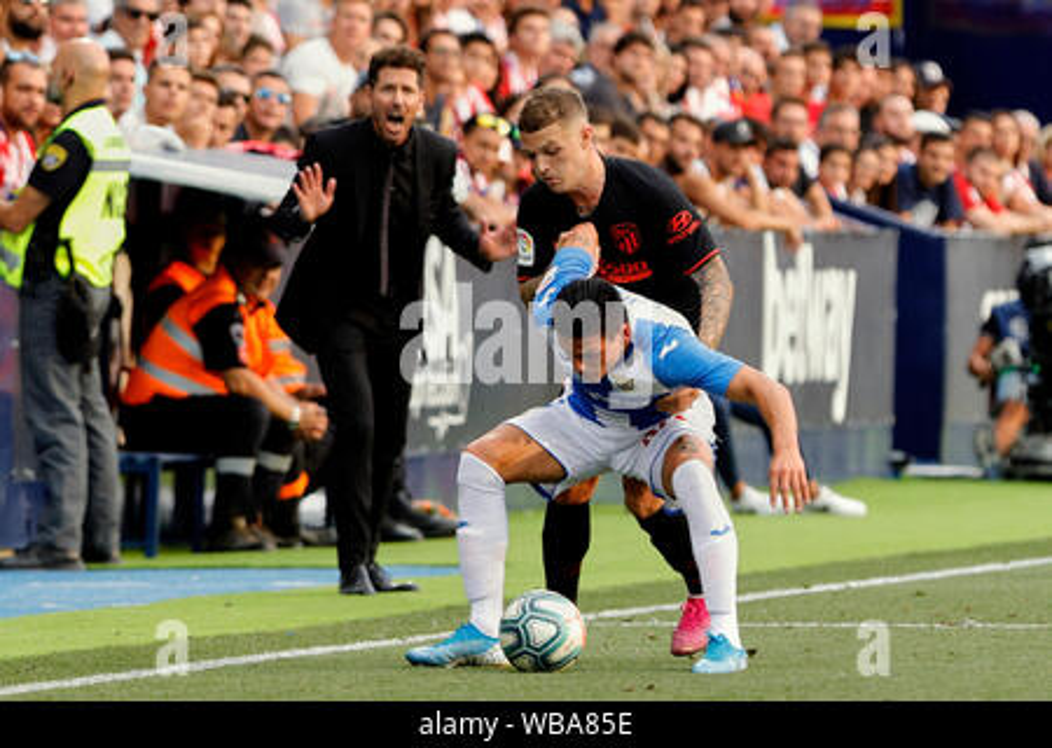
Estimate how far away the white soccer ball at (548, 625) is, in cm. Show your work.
Endpoints: (499, 631), (586, 631)
True span ~ 28.9 cm
Span in the image = 586 - 499 = 87 px
Focal length ~ 5280 px
Depth = focal length * true span / span in the image = 5280 * 28.9 / 87 = 1753.9 cm
